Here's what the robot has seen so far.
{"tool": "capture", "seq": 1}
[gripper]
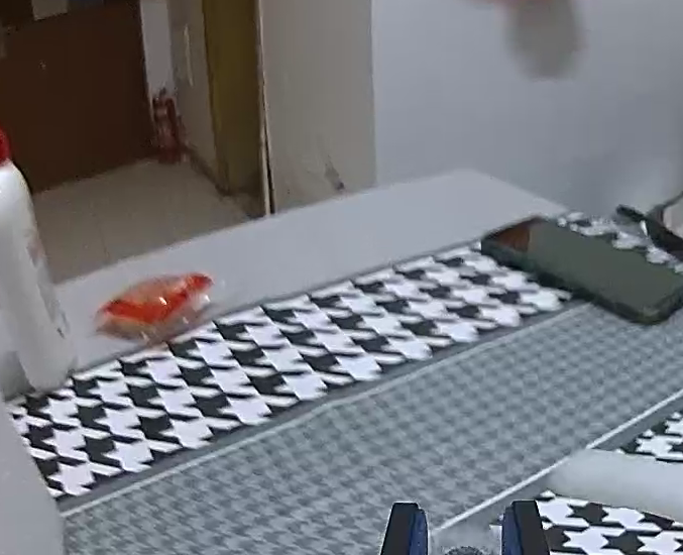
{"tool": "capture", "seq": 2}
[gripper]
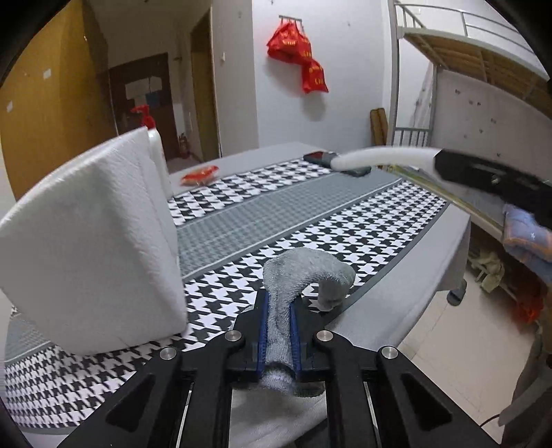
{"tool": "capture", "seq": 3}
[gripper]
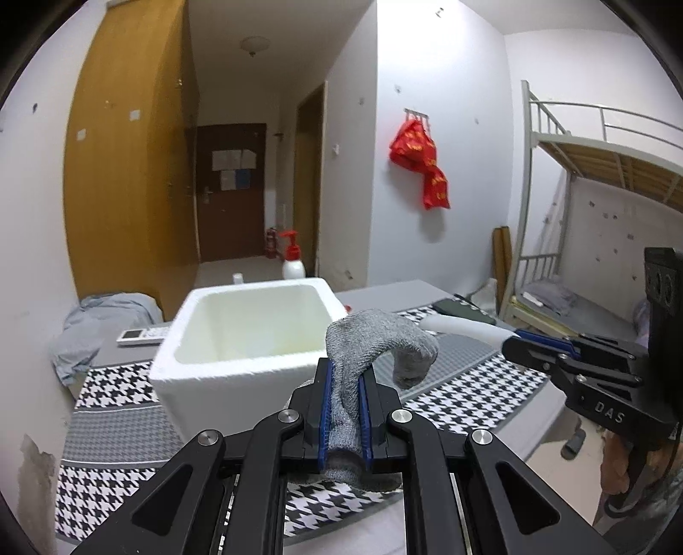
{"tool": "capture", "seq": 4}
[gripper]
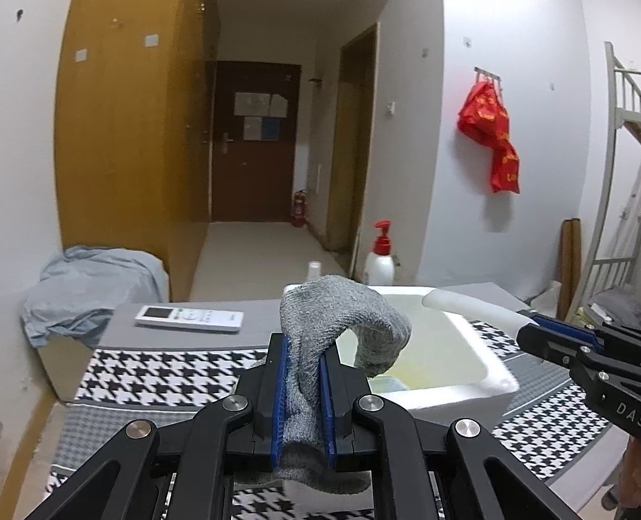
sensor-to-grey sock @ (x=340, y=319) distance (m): 0.1
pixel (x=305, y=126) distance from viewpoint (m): 3.7
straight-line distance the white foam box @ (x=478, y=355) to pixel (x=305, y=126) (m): 3.9
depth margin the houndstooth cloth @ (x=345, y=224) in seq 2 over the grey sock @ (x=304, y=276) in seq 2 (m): 0.2
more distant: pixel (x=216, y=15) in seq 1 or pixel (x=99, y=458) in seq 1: pixel (x=216, y=15) in seq 1
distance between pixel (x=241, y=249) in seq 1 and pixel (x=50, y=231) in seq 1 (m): 2.8
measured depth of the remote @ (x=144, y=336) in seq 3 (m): 0.4
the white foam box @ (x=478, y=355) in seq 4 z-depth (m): 0.2
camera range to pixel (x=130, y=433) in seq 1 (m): 0.3
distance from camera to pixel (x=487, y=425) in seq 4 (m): 0.2
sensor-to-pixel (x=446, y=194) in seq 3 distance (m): 1.6
